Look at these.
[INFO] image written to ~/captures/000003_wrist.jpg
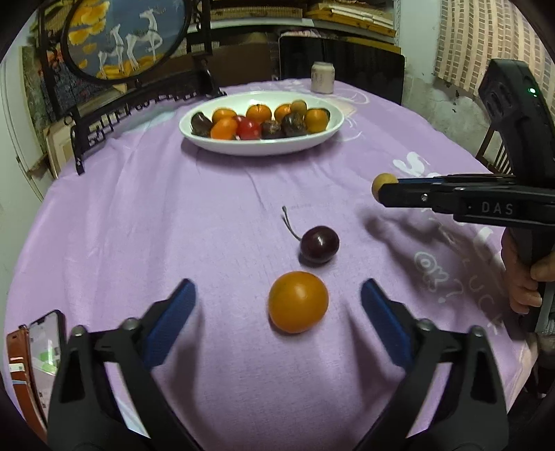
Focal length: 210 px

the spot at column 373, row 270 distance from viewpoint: 15.2 cm
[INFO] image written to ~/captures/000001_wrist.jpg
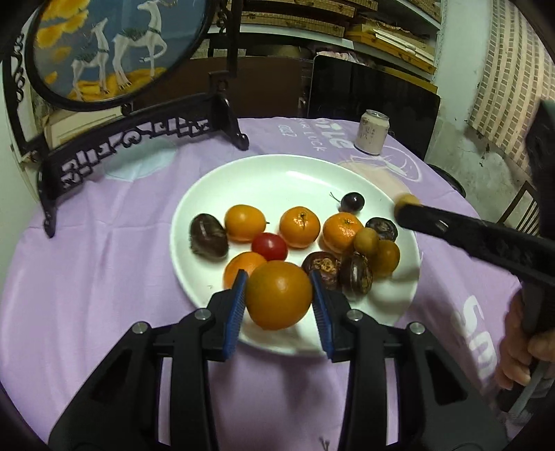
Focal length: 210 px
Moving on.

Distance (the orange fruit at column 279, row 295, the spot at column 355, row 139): 47.3 cm
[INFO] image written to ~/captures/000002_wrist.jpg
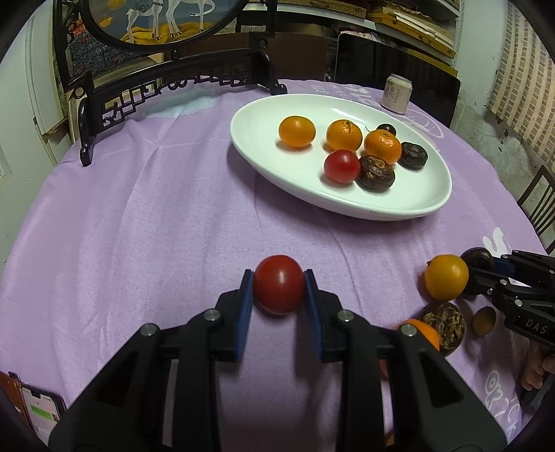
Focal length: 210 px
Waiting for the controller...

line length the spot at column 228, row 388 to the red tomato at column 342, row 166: 17.6 cm
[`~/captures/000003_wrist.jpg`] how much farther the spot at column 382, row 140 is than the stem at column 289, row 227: 12.2 cm
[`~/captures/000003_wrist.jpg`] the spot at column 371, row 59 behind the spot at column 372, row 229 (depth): 79.8 cm
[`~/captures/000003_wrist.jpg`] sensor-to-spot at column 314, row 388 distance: 9.5 cm
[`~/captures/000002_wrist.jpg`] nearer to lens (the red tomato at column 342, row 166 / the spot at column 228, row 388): The spot at column 228, row 388
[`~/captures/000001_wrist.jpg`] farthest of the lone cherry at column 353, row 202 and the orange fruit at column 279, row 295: The lone cherry
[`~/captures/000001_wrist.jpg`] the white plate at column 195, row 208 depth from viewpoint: 21.0 cm
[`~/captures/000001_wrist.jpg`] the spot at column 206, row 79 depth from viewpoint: 78.9 cm
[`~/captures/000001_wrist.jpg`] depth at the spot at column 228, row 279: 15.2 cm
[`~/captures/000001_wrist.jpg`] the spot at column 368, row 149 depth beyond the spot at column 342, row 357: 34.4 cm
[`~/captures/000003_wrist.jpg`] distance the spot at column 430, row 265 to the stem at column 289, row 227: 13.3 cm
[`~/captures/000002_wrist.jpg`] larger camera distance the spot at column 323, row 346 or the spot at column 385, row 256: The spot at column 385, row 256
